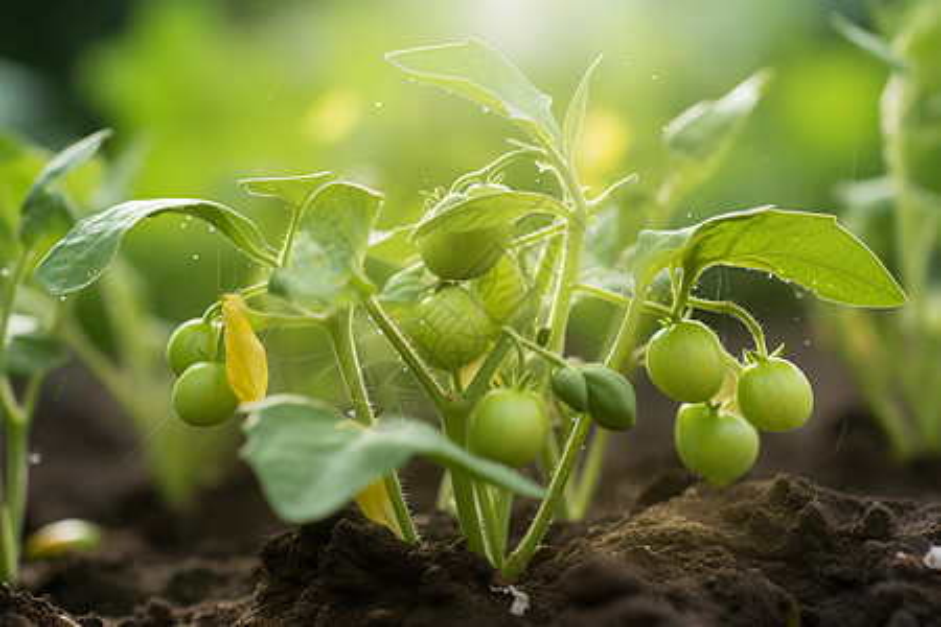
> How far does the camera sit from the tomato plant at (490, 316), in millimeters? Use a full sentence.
The z-distance from the camera to the tomato plant at (490, 316) is 589 mm.
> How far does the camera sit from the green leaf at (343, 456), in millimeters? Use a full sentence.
The z-distance from the camera to the green leaf at (343, 456) is 482 mm.
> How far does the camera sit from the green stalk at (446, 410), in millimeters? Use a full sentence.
The z-distance from the camera to the green stalk at (446, 410) is 573 mm.
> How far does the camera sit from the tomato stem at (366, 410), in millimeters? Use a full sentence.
The z-distance from the camera to the tomato stem at (366, 410) is 589 mm.
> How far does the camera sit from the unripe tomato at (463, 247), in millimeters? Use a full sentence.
The z-distance from the camera to the unripe tomato at (463, 247) is 550 mm.
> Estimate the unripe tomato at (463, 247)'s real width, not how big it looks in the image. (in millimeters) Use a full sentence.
The width of the unripe tomato at (463, 247) is 29 mm.
